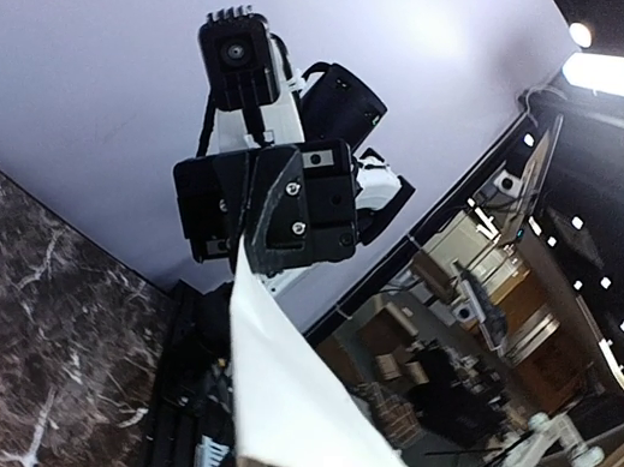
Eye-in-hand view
the surface at [431, 371] / the surface at [475, 91] distance:
3.20 m.
the surface at [530, 377] observed depth:
4.94 m.
depth order the surface at [372, 183] vs the surface at [475, 91] - farther:
The surface at [475, 91].
the surface at [431, 371] vs the surface at [171, 450] farther:
The surface at [431, 371].
camera range to the surface at [495, 425]:
3.46 m.
camera depth of the surface at [544, 306]:
5.16 m.
